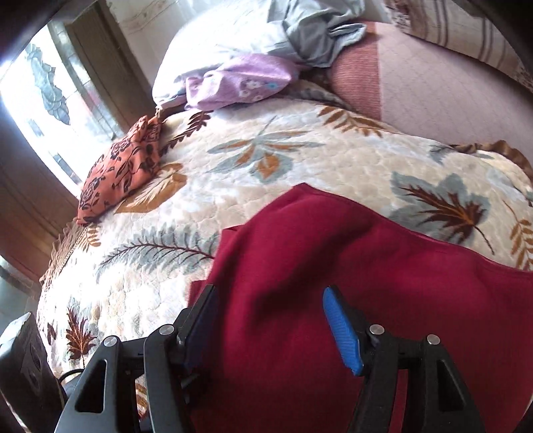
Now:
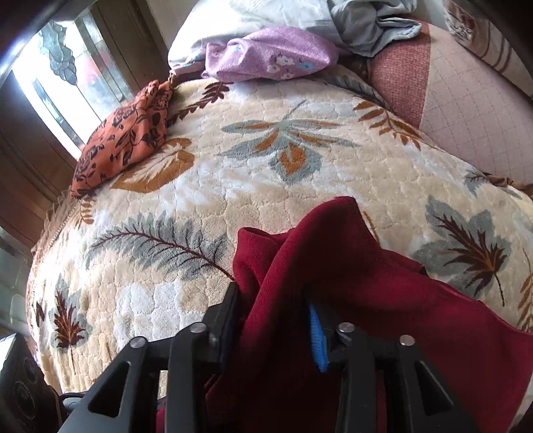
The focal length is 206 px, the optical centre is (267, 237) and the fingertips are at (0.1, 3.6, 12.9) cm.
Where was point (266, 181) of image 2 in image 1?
[247, 185]
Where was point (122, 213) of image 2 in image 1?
[127, 231]
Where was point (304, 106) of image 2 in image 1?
[275, 121]
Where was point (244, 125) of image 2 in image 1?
[226, 145]
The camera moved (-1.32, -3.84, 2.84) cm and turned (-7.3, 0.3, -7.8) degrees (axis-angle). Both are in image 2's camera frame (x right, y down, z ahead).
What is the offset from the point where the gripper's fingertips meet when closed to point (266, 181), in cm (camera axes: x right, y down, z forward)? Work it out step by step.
Match in image 1: (247, 185)
Lens distortion: small
Corrected for the turn = (247, 185) rotated by (7.3, -0.3, 7.8) degrees = (254, 154)
Shift in y = 154 − 181 = -27 px
Pixels from centre = 154 − 237 = -83 px
Depth = (focal length × move down − pixels from centre × move ahead) / shift = (206 × (-3.84) − (-83) × 2.84) / (-27) = (-791.04 − (-235.72)) / (-27) = -555.32 / (-27) = 20.6 cm
Right of the camera = (x − centre x) × depth / focal length = (266 − 267) × 20.6 / 206 = -0.1 cm
Down from the camera = (y − centre y) × depth / focal length = (181 − 237) × 20.6 / 206 = -5.6 cm
From the fingertips = (right, down, depth) − fingertips = (-0.1, -5.6, 20.6) − (0.1, 3.6, 12.9) = (-0.2, -9.2, 7.7) cm
Between the fingers? no
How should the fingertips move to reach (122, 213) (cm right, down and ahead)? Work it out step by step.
Match in image 1: (127, 231)
Lens distortion: large, but it has little effect on this depth
Corrected for the turn = (127, 231) rotated by (7.3, -0.3, 7.8) degrees = (127, 185)
Shift in y = 185 − 213 = -28 px
Pixels from centre = 185 − 237 = -52 px
Depth = (focal length × move down − pixels from centre × move ahead) / shift = (206 × (-3.84) − (-52) × 2.84) / (-28) = (-791.04 − (-147.68)) / (-28) = -643.36 / (-28) = 23.0 cm
Right of the camera ≈ -19.9 cm
Down from the camera ≈ -3.3 cm
From the fingertips = (right, down, depth) − fingertips = (-19.9, -3.3, 23.0) − (0.1, 3.6, 12.9) = (-20.0, -6.9, 10.1) cm
Between the fingers? no
